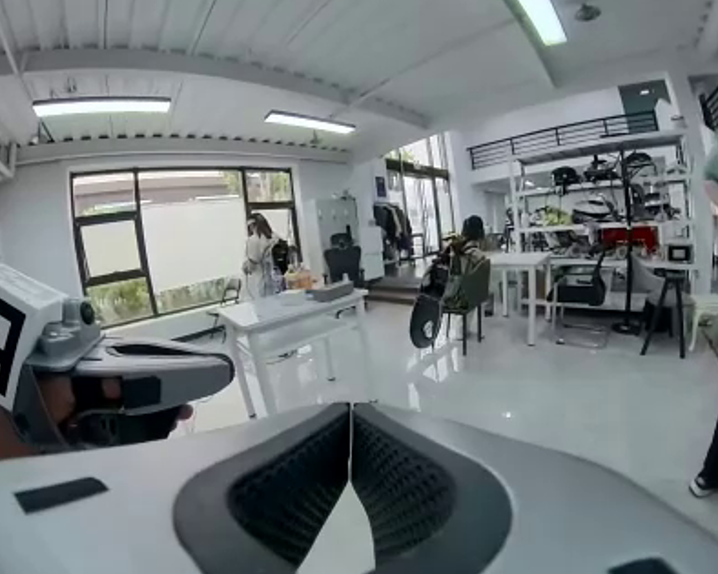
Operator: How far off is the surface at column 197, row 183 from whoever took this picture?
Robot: 3.81 m
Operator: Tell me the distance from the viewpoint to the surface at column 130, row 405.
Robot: 0.13 m
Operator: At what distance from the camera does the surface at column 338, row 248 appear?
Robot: 3.75 m
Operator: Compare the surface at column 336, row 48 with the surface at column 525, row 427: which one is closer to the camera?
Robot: The surface at column 525, row 427
